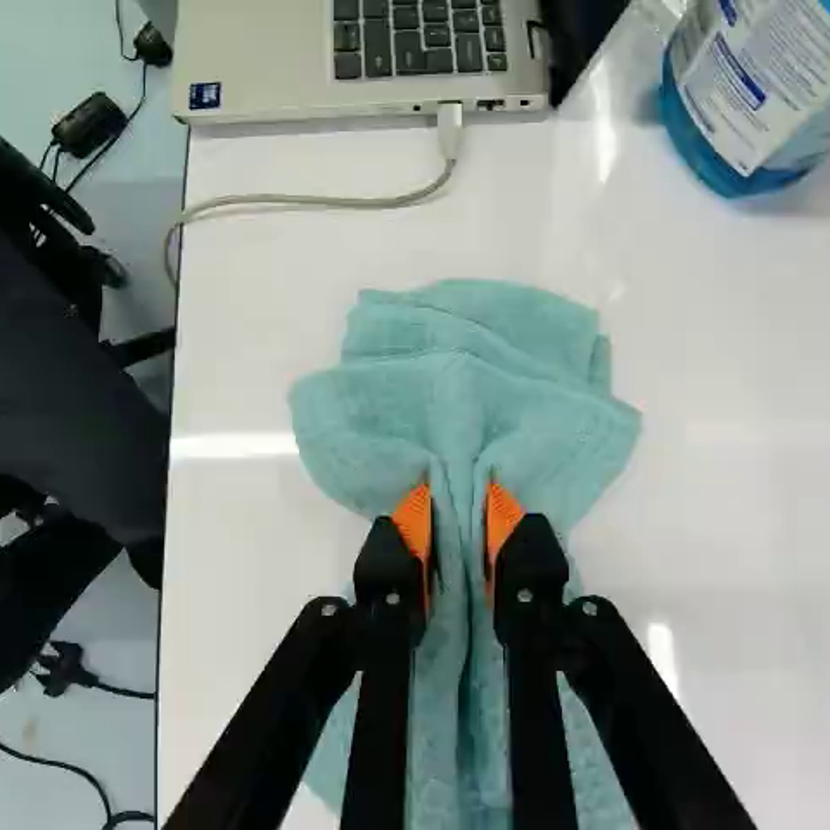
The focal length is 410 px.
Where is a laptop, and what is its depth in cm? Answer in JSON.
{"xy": [255, 59], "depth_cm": 23.9}
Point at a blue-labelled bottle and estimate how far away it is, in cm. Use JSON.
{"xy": [770, 78], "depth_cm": 18.5}
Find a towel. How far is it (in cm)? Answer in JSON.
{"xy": [431, 358], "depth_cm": 19.7}
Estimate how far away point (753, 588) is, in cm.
21.0
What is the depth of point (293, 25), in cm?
24.3
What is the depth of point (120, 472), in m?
0.425
